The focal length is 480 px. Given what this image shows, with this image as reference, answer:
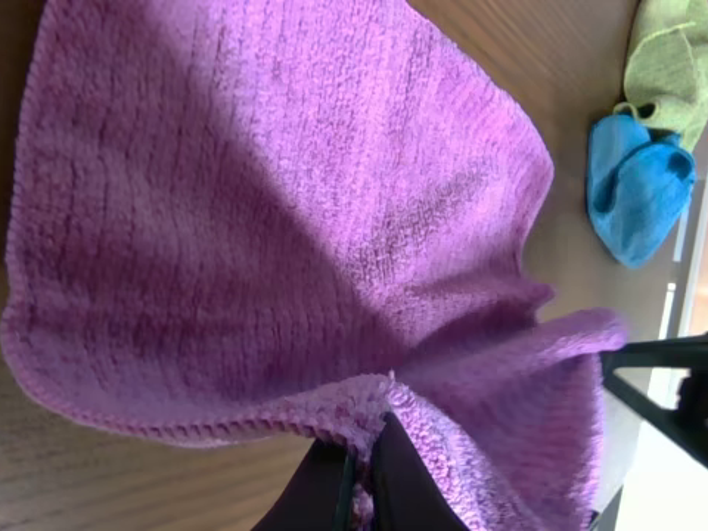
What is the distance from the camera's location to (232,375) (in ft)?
0.542

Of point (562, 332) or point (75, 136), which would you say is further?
point (562, 332)

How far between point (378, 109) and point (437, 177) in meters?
0.055

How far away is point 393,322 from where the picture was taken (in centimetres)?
22.7

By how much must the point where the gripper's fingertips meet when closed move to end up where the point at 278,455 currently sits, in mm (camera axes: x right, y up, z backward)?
(-32, -46, -107)

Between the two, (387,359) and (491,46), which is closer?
(387,359)

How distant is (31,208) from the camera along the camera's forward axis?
11.9cm

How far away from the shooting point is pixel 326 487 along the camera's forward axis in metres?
0.064

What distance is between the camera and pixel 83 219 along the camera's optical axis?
5.02 inches

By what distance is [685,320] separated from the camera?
115.8 centimetres

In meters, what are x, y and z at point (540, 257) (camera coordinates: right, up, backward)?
(0.152, 0.007, -0.387)

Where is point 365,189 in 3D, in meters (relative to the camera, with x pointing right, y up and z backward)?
(0.005, 0.033, -0.207)

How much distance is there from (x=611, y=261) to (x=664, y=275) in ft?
1.253

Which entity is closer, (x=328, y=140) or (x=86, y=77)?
(x=86, y=77)

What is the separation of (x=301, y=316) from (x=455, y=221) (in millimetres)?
114

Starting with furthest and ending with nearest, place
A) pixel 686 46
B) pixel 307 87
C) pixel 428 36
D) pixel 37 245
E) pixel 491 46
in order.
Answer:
1. pixel 686 46
2. pixel 491 46
3. pixel 428 36
4. pixel 307 87
5. pixel 37 245

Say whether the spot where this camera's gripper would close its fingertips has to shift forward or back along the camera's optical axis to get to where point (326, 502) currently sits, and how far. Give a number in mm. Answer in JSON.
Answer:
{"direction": "back", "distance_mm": 35}

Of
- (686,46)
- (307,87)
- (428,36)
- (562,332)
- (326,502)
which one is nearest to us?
(326,502)

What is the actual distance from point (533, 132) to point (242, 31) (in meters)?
0.218

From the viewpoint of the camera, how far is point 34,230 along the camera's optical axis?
12.0 centimetres

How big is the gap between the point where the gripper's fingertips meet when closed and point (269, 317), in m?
0.087

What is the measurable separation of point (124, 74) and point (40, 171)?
1.37 inches

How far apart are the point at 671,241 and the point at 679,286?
1.053ft

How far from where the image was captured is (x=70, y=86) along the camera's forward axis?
0.121 metres

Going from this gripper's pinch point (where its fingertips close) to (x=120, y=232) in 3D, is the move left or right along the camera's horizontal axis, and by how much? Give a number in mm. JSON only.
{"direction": "left", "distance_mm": 66}

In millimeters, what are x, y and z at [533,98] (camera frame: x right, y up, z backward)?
(125, 117, -332)

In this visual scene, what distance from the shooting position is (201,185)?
0.503ft
